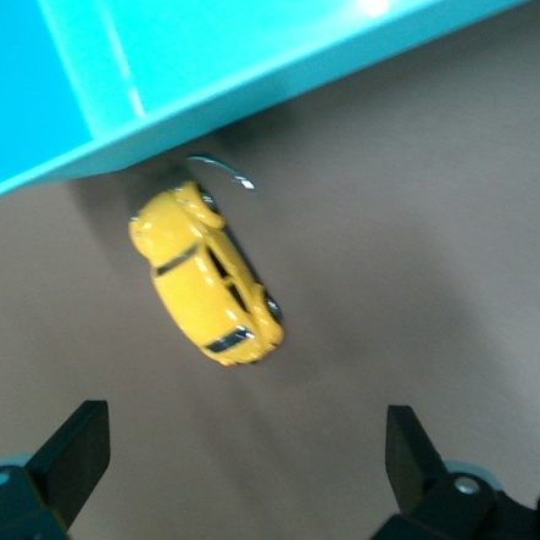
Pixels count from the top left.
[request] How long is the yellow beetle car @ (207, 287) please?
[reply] About 105 millimeters
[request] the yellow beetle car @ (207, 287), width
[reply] About 49 millimeters
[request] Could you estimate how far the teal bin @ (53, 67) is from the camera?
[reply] About 264 millimeters
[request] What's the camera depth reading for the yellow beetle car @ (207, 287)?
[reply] About 249 millimeters
